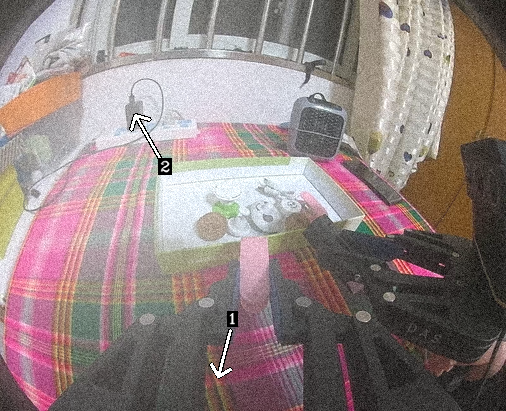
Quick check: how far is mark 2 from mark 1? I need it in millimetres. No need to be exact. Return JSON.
{"answer_mm": 484}
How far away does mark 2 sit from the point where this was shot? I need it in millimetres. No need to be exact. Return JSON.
{"answer_mm": 342}
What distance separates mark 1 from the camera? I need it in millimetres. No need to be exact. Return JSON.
{"answer_mm": 108}
